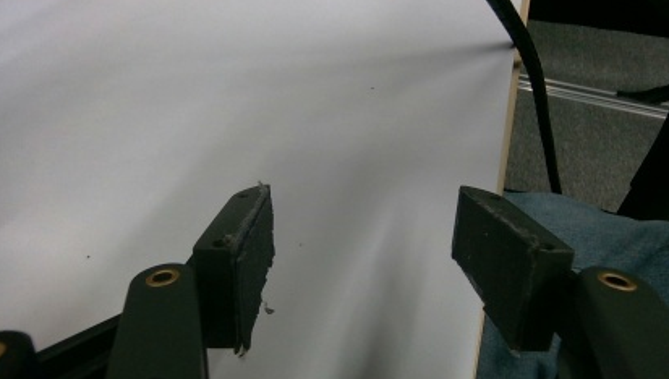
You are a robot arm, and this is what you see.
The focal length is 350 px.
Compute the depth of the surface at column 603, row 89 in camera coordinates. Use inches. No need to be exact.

49 inches.

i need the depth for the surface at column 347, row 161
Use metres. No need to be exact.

0.20 metres.

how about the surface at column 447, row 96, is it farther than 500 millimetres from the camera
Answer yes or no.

No.

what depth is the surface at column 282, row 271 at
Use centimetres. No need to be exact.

16 centimetres.

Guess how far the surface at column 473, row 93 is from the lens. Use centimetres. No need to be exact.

23 centimetres.

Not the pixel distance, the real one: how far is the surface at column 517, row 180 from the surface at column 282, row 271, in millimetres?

1027 millimetres.

